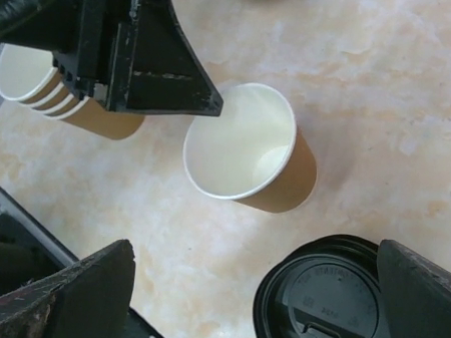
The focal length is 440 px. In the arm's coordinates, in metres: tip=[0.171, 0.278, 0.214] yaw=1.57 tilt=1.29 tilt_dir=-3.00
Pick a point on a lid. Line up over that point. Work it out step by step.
Lid: pixel (321, 326)
Where the gripper would land: (354, 302)
Offset right in the image ≈ -0.024 m
Offset up in the image ≈ -0.013 m
Image right, in the arm's axes = (cos(yaw), sin(yaw)) = (cos(1.57), sin(1.57)) = (0.001, 1.000)
Image up, in the arm's axes = (-sin(yaw), cos(yaw)) = (-1.000, 0.001)
Move = offset right × image right + offset up × image up = -0.024 × (0.001, 1.000) + (-0.013) × (-1.000, 0.001) = (0.013, -0.024) m
Goal = tip + move = (0.171, 0.278) + (0.013, -0.024) = (0.184, 0.254) m
Distance to move = √(0.013² + (-0.024)²) = 0.027 m
Lined up to begin with (within 0.02 m)? 0.027 ≥ 0.02, so no
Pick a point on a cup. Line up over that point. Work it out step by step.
Cup: pixel (250, 163)
Where the gripper would land: (354, 302)
Offset right in the image ≈ -0.096 m
Offset up in the image ≈ 0.132 m
Image right, in the arm's axes = (cos(yaw), sin(yaw)) = (cos(1.57), sin(1.57)) = (0.001, 1.000)
Image up, in the arm's axes = (-sin(yaw), cos(yaw)) = (-1.000, 0.001)
Move = offset right × image right + offset up × image up = -0.096 × (0.001, 1.000) + 0.132 × (-1.000, 0.001) = (-0.132, -0.096) m
Goal = tip + move = (0.171, 0.278) + (-0.132, -0.096) = (0.039, 0.182) m
Distance to move = √((-0.132)² + (-0.096)²) = 0.163 m
Lined up to begin with (within 0.02 m)? 0.163 ≥ 0.02, so no
